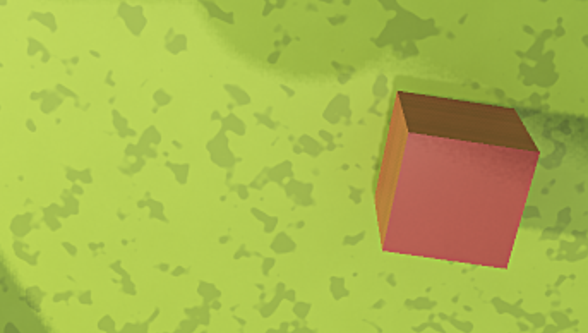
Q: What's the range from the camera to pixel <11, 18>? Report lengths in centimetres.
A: around 23.2cm
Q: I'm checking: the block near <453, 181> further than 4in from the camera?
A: yes
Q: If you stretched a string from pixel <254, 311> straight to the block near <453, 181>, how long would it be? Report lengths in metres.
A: around 0.074m
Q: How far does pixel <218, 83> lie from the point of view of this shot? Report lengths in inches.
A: around 9.4in
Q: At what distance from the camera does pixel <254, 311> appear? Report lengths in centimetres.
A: around 26.2cm
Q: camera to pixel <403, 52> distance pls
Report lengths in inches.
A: around 9.2in
